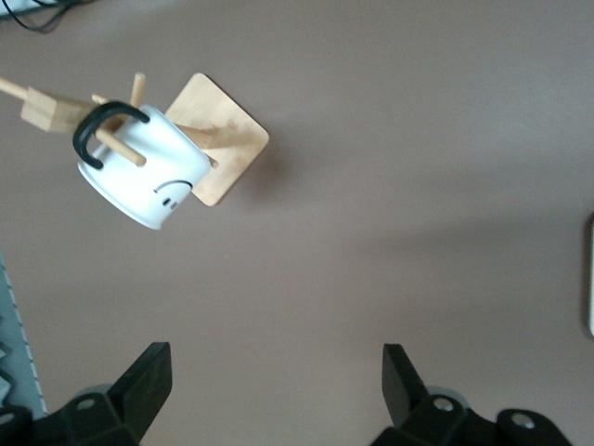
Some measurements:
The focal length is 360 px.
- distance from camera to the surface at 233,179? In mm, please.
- 602 mm
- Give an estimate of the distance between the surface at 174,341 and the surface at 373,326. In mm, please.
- 370 mm
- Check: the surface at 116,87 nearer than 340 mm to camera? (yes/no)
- no
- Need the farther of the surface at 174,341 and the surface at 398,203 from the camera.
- the surface at 174,341
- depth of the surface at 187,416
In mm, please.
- 698 mm
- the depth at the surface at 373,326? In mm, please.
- 619 mm
